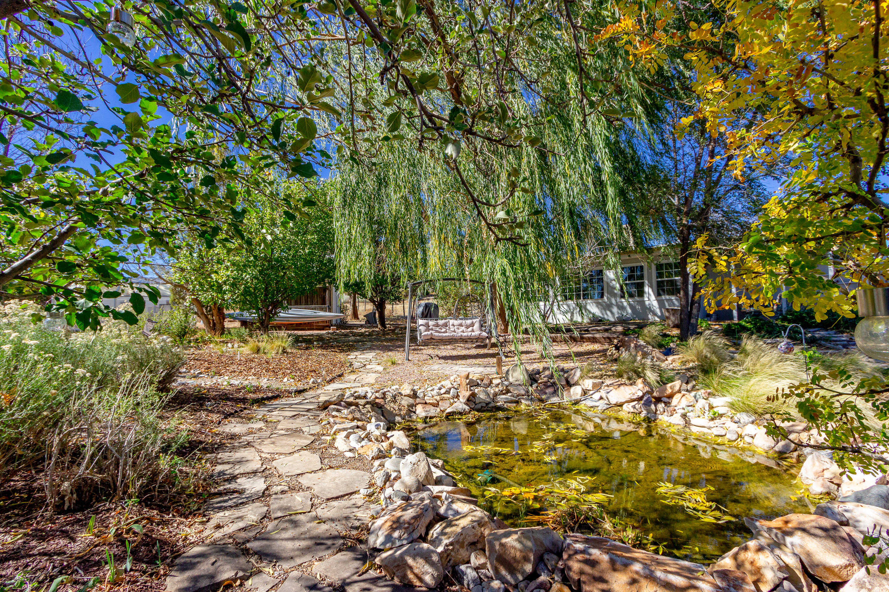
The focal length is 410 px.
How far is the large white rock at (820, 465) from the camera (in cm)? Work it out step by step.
Endpoints: (803, 482), (829, 458)
Physical span ≈ 25.0 cm
Apparent span = sqrt((829 - 803)^2 + (482 - 458)^2) = 35 px
Depth = focal length * physical span / apparent span = 410 * 25.0 / 35 = 292.9 cm
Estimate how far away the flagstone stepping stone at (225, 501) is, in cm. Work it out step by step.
Endpoints: (203, 507), (266, 485)
Physical span ≈ 34.1 cm
Apparent span = sqrt((266 - 203)^2 + (507 - 485)^2) = 67 px
Depth = focal length * physical span / apparent span = 410 * 34.1 / 67 = 208.7 cm
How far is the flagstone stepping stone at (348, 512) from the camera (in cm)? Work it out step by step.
Endpoints: (317, 515), (381, 507)
Physical span ≈ 31.8 cm
Apparent span = sqrt((381 - 317)^2 + (515 - 507)^2) = 64 px
Depth = focal length * physical span / apparent span = 410 * 31.8 / 64 = 203.7 cm
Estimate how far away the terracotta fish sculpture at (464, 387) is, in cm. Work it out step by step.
Endpoints: (463, 373), (465, 402)
Physical span ≈ 33.6 cm
Apparent span = sqrt((465 - 463)^2 + (402 - 373)^2) = 29 px
Depth = focal length * physical span / apparent span = 410 * 33.6 / 29 = 475.0 cm
